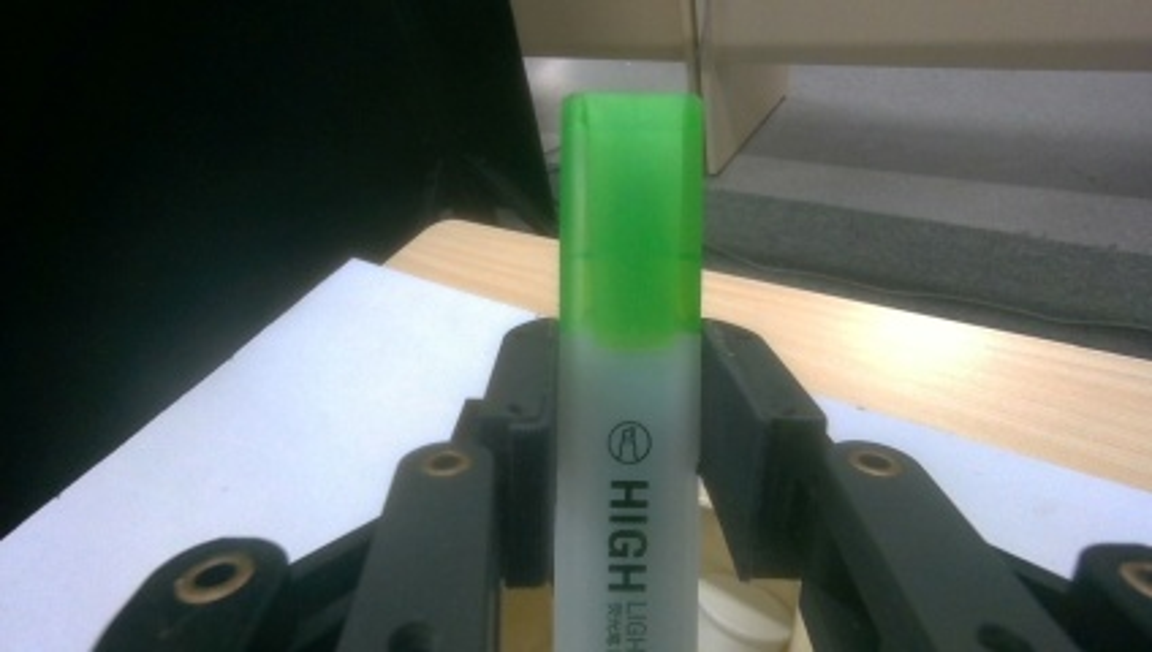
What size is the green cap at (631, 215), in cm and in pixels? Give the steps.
Real span ≈ 3.5 cm
Edge pixels: (631, 96), (631, 346)
Apparent span = 346 - 96 = 250 px
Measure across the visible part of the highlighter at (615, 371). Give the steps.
Real span ≈ 2.0 cm
Edge pixels: (560, 371), (698, 373)
Apparent span = √((698 - 560)² + (373 - 371)²) = 138 px
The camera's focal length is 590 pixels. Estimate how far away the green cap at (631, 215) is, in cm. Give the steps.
Depth = focal length × real span / apparent span = 590 × 3.5 / 250 = 8.3 cm
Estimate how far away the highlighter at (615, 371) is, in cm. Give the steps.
Depth = focal length × real span / apparent span = 590 × 2.0 / 138 = 8.6 cm
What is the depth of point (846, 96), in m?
1.956
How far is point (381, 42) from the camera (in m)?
1.058
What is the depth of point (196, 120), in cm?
75.2
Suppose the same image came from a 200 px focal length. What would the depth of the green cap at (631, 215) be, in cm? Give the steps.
Depth = focal length × real span / apparent span = 200 × 3.5 / 250 = 2.8 cm
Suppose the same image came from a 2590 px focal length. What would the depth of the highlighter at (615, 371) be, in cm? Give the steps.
Depth = focal length × real span / apparent span = 2590 × 2.0 / 138 = 37.5 cm
